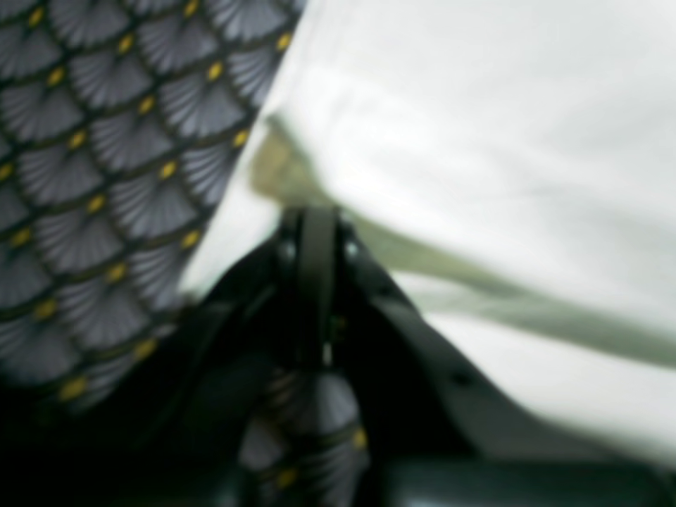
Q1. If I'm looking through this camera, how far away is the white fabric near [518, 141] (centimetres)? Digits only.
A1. 13.7

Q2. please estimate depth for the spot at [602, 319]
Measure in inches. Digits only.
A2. 5.1

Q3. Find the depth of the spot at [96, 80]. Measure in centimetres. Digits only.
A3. 13.1

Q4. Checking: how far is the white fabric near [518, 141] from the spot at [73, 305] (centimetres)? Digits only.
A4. 16.0

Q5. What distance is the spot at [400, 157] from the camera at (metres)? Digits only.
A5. 0.134

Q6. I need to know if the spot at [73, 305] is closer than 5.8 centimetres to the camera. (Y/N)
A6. N

